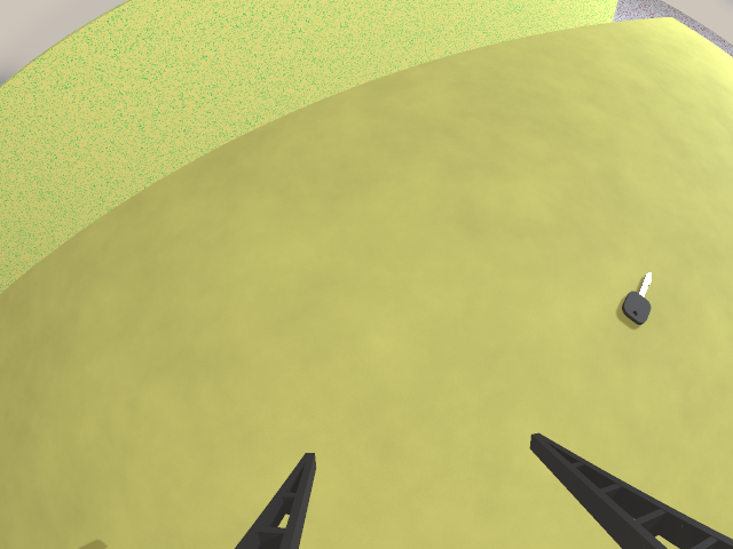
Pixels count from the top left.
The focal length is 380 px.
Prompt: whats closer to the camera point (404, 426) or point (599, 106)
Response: point (404, 426)

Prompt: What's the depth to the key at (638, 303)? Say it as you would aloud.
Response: two hundred twenty-three millimetres

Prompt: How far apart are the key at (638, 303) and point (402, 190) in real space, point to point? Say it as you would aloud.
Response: two hundred four millimetres

